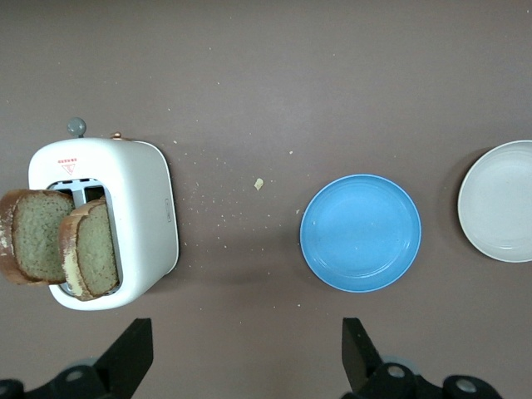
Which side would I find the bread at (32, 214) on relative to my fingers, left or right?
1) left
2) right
1
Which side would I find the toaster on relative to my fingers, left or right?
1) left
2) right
1
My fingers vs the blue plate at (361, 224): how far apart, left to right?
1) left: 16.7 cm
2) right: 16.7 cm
2
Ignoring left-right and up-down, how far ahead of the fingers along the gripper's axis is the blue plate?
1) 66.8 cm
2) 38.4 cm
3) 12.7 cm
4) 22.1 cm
2
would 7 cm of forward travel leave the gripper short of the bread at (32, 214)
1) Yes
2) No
1
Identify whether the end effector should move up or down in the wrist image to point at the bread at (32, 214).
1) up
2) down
1
